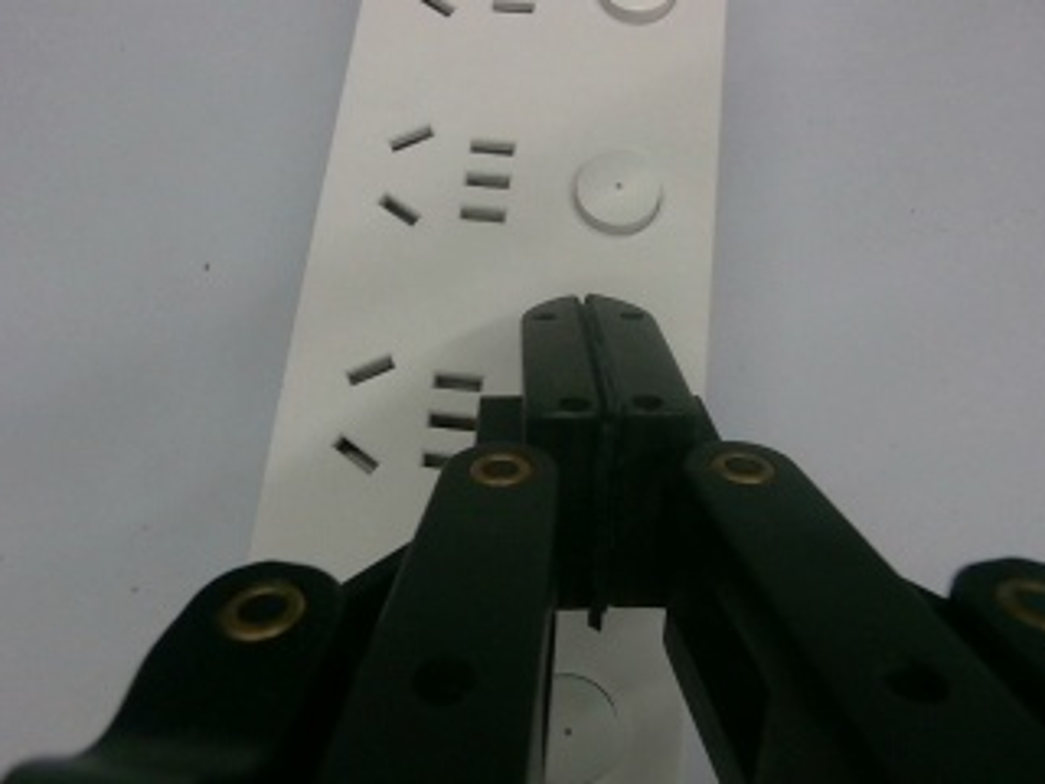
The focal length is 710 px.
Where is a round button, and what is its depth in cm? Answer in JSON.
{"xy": [615, 178], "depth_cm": 11.8}
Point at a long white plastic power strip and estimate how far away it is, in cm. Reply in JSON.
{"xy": [520, 191], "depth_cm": 11.9}
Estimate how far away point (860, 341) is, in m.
0.15
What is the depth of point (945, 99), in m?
0.16
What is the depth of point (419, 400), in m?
0.11
